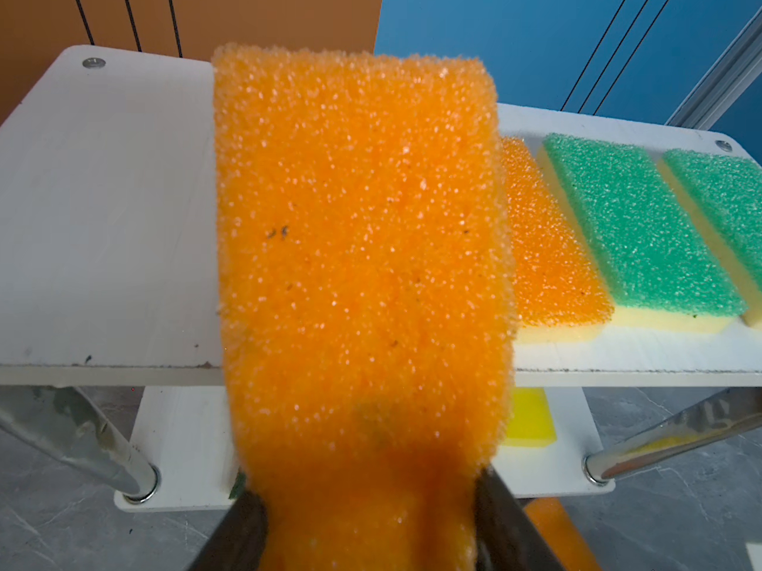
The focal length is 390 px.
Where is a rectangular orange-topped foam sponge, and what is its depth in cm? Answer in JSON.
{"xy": [363, 245], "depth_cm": 8.8}
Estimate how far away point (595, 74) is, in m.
0.58
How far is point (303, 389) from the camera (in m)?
0.08
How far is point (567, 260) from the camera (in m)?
0.18
